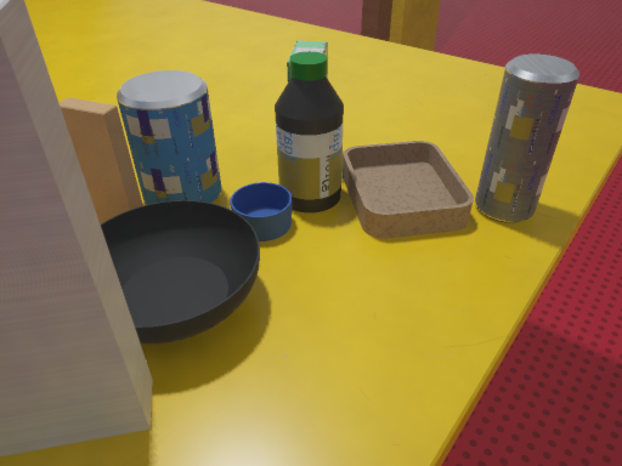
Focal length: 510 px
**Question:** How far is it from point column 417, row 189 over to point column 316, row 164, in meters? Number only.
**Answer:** 0.11

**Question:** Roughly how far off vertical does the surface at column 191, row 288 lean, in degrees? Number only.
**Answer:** 90

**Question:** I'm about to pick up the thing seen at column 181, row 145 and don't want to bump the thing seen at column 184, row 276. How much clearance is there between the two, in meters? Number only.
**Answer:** 0.04

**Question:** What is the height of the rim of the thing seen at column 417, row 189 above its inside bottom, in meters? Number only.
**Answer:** 0.02

